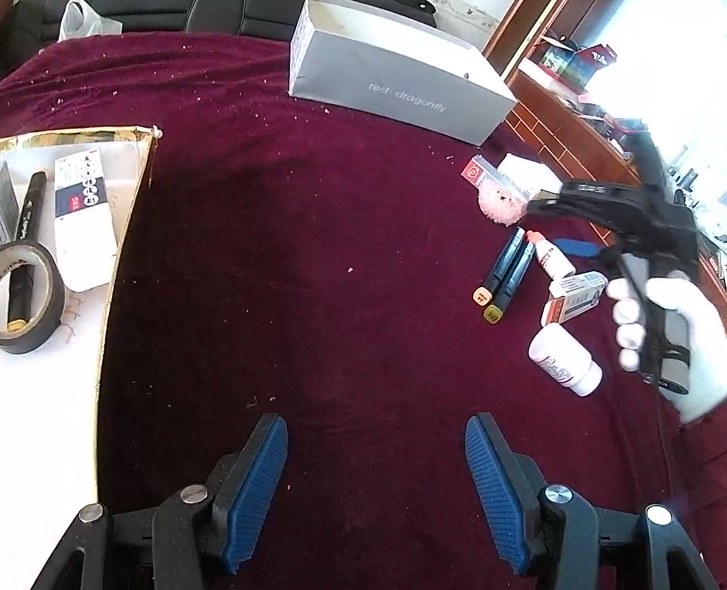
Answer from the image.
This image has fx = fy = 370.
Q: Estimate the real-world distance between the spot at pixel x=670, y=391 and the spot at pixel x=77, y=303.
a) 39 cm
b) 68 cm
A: a
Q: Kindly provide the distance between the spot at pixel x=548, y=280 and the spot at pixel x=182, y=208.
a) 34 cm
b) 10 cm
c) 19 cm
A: a
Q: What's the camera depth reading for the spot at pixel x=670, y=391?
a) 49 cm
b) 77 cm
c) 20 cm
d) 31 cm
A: c
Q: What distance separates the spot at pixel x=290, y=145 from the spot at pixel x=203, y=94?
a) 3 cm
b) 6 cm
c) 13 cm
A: c
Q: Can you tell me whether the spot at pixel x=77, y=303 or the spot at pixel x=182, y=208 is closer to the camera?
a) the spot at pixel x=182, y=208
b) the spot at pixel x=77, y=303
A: b
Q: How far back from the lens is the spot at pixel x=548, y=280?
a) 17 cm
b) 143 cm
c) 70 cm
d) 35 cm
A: d
